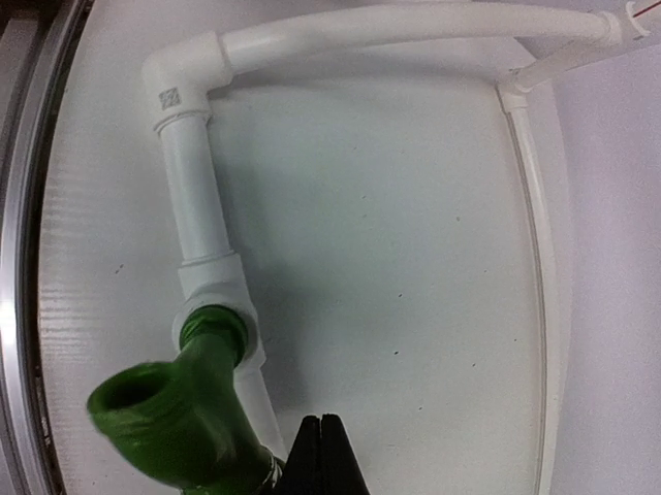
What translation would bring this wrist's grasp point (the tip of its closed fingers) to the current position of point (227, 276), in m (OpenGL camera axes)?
(-0.048, 0.037, -0.074)

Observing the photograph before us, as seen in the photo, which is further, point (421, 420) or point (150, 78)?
point (421, 420)

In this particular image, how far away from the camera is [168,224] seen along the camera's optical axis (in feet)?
0.607

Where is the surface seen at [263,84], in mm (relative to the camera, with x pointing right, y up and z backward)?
(-40, 111, -221)

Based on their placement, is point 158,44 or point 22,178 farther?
point 158,44

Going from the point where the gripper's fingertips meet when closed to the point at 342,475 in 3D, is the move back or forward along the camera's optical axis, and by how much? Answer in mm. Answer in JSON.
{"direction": "back", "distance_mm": 30}

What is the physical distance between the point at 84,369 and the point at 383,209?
23.1 centimetres

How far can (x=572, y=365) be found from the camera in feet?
1.746

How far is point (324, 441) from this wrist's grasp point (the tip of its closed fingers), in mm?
18

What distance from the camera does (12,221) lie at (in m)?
0.130

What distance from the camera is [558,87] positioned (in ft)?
1.845

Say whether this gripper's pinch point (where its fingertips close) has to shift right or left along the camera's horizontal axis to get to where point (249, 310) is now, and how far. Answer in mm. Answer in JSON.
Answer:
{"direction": "left", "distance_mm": 33}

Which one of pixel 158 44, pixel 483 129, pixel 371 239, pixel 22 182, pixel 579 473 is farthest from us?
pixel 579 473

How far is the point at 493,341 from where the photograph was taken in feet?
1.161

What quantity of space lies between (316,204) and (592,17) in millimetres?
278

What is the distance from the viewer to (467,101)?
353 mm

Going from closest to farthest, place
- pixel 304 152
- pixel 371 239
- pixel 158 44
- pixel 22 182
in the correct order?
pixel 22 182 < pixel 158 44 < pixel 304 152 < pixel 371 239

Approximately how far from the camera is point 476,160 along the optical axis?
35.2 cm

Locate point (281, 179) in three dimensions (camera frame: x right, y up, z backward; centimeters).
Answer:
(-2.7, 4.4, -22.5)

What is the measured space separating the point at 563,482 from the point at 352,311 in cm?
67.6

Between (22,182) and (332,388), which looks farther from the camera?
(332,388)

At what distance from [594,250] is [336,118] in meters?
0.561

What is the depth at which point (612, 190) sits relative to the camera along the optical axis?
48.6 cm

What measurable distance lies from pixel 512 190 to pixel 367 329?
27.8 cm

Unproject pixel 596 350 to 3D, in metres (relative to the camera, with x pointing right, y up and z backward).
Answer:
(0.498, -0.185, -0.498)

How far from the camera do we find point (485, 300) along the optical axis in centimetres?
34.7

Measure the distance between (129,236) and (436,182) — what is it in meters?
0.254
